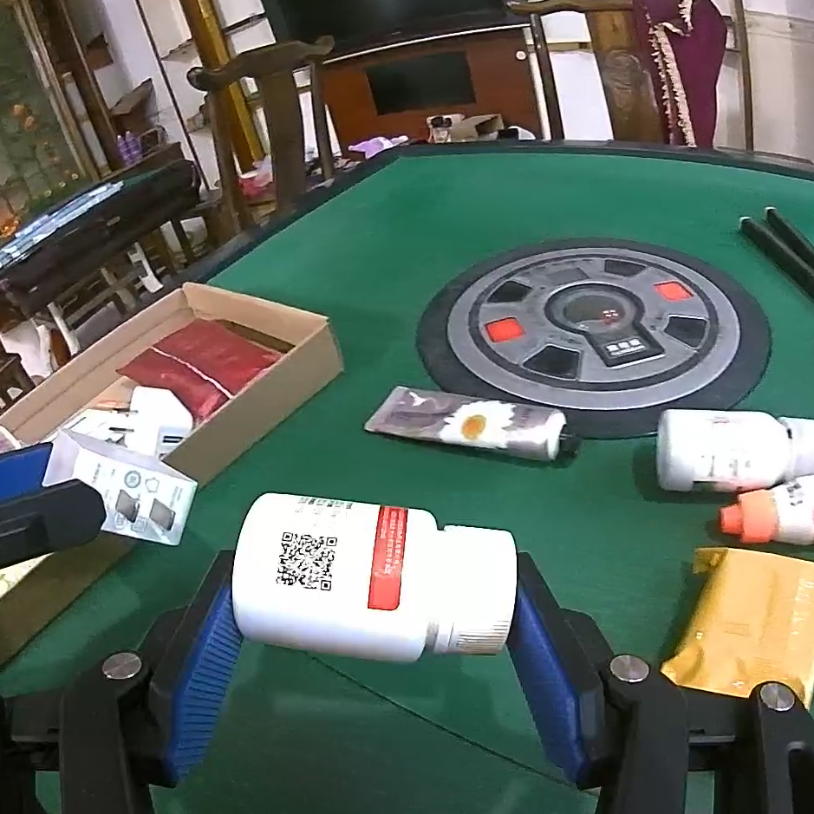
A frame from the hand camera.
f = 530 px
**Work out how long the white pill bottle is. Give it in cm. Format: JSON**
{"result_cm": 5.6}

**Which of the white pill bottle and the yellow packet is at the front, depth-wise? Format: JSON**
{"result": "white pill bottle"}

**What's the straight distance from the yellow packet located at (756, 622) over to the cardboard box located at (283, 393) in cm? Format: JSON**
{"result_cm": 26.0}

